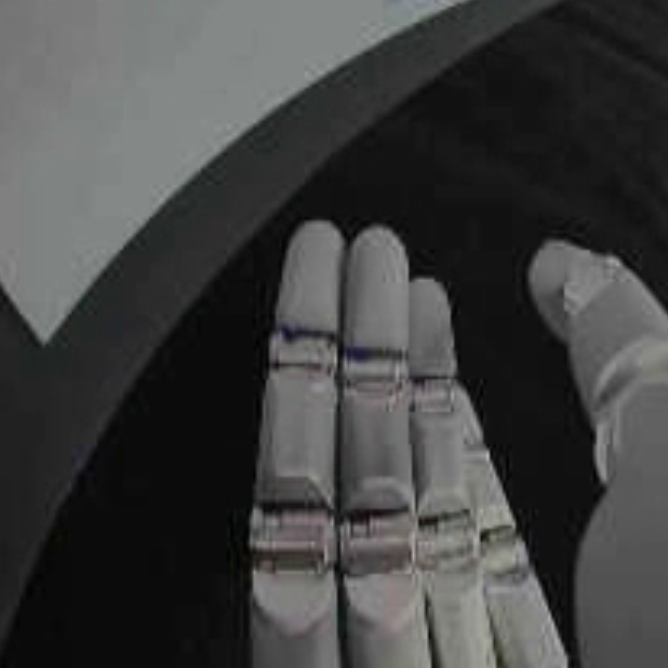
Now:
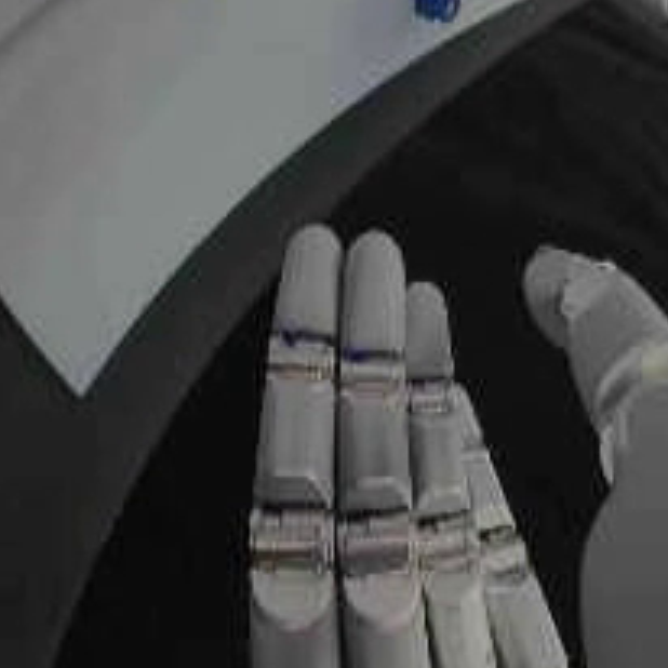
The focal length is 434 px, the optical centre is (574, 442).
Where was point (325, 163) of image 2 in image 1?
[303, 131]
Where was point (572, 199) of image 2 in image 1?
[562, 192]
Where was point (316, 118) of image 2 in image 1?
[292, 82]
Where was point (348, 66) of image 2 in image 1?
[326, 32]
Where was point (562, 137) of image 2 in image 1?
[555, 131]
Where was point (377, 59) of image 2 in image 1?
[357, 28]
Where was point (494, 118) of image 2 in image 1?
[487, 108]
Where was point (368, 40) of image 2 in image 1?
[347, 7]
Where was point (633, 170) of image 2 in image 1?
[626, 167]
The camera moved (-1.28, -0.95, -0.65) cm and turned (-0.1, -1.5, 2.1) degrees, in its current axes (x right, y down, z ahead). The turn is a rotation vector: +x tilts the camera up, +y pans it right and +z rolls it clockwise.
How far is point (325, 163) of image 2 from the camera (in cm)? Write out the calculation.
Same point in image 1: (303, 131)
Lens distortion: too large to triangulate
Depth ≈ 21.1 cm
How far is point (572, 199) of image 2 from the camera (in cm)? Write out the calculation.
Same point in image 1: (562, 192)
Lens distortion: too large to triangulate
Depth ≈ 86.2 cm
